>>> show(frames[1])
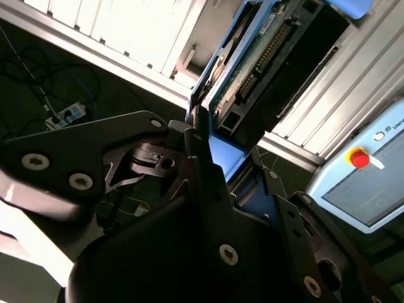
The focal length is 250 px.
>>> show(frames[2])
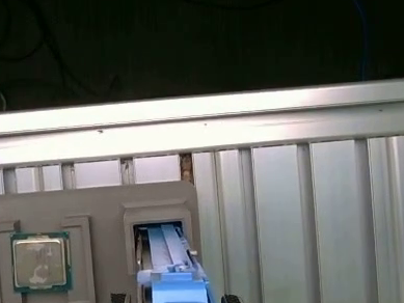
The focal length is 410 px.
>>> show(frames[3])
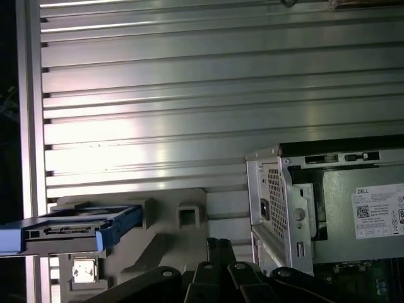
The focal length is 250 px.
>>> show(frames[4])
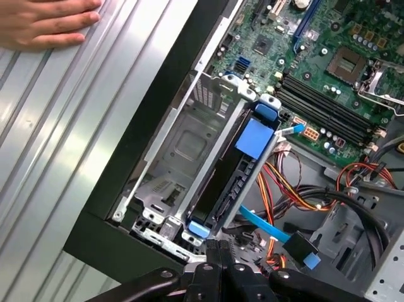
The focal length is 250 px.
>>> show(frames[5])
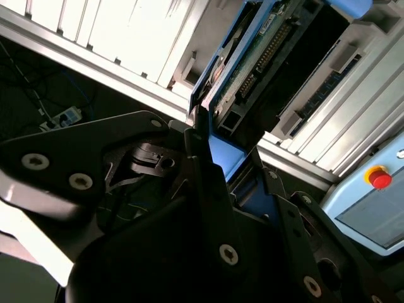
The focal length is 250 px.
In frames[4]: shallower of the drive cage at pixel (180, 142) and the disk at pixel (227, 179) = The disk.
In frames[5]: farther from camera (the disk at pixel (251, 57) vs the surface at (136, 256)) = The disk at pixel (251, 57).
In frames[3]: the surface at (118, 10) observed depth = 38.4 centimeters.
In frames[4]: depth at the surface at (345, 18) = 32.7 centimeters.
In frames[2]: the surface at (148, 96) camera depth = 110.6 centimeters.
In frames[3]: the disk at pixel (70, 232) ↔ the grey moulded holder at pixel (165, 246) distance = 17.1 centimeters.
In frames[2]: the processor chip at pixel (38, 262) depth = 24.8 centimeters.
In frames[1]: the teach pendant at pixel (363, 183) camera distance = 49.2 centimeters.
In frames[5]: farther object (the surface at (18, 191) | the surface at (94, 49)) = The surface at (94, 49).
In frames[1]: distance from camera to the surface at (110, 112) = 133.6 centimeters.
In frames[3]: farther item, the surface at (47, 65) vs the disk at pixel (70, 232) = The surface at (47, 65).
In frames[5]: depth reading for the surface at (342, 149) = 42.5 centimeters.
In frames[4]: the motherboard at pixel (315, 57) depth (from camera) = 32.8 centimeters.
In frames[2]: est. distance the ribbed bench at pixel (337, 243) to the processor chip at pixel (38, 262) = 20.1 centimeters.
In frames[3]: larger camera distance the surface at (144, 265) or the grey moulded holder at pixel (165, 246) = The grey moulded holder at pixel (165, 246).
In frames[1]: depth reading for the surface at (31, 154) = 6.8 centimeters.
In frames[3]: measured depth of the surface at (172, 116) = 37.5 centimeters.
